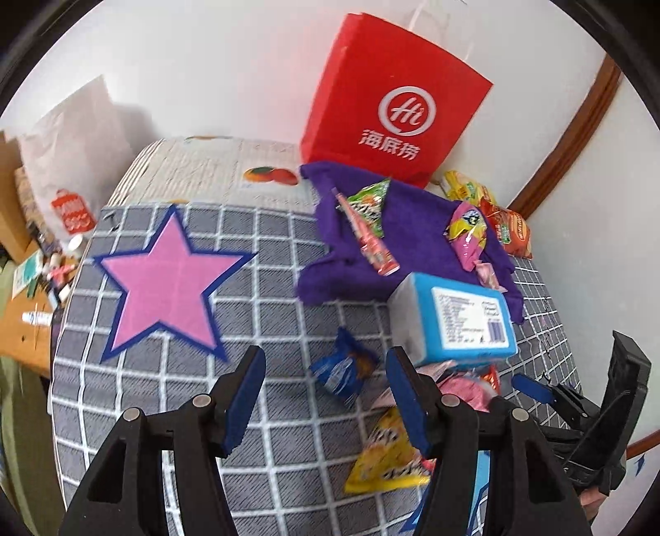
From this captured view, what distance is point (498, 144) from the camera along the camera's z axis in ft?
1.480

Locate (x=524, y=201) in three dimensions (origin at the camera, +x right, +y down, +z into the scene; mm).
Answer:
(629, -273, 588)

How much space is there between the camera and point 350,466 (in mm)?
177

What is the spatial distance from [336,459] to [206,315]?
172mm

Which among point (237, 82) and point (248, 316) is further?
point (237, 82)

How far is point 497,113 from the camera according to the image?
373 mm

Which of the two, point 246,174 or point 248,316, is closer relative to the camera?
point 248,316

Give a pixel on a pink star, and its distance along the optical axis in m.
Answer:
(169, 285), 0.216 m

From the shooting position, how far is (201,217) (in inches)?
10.35

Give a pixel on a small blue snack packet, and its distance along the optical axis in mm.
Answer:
[342, 371], 206 mm

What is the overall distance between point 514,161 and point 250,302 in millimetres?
742

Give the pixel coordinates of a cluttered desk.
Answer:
(25, 289)

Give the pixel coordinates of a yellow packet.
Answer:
(388, 458)

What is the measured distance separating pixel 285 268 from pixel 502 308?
26.7 cm

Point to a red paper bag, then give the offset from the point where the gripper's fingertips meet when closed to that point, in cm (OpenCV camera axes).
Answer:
(392,103), offset (9.1, -28.5, 14.1)

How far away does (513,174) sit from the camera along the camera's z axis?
0.536 meters

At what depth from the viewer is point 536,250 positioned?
593 mm

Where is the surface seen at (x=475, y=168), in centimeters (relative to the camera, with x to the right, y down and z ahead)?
(38.5, -30.5, 51.9)

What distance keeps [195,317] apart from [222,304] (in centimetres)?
2.9

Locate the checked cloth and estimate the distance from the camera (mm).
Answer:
(165,388), 166 mm

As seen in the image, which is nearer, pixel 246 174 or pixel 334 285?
pixel 334 285

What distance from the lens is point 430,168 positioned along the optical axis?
0.378 m

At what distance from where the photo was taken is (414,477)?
157 mm
